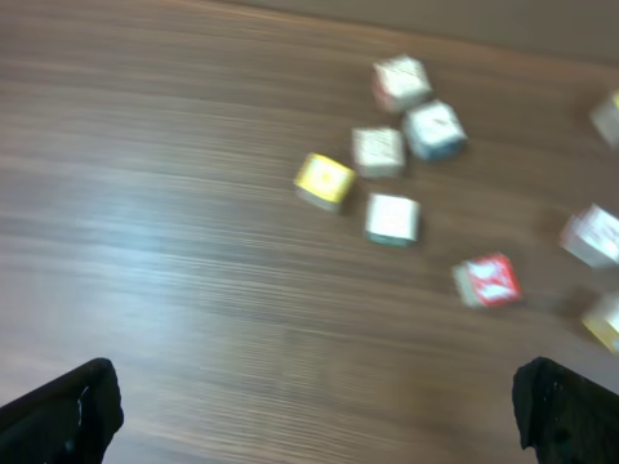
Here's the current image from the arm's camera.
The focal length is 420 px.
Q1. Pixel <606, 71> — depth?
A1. 36.3 cm.

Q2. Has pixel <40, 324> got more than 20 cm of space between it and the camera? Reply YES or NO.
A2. YES.

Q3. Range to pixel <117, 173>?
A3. 36.3 cm.

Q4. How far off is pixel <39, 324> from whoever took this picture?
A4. 33.4 cm.

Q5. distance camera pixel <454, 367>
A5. 30.9 cm.

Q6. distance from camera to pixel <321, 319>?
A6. 32.3 cm.

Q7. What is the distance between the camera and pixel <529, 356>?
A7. 30.8 cm.

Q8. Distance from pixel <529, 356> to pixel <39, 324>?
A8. 38.0 cm.

